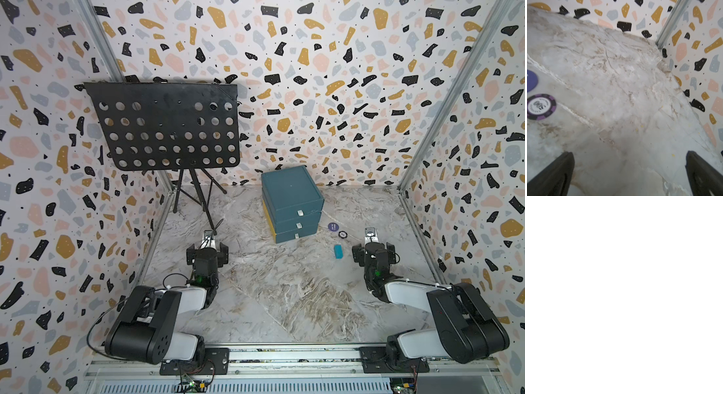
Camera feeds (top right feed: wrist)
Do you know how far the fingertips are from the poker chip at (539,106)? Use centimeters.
~15.4 cm.
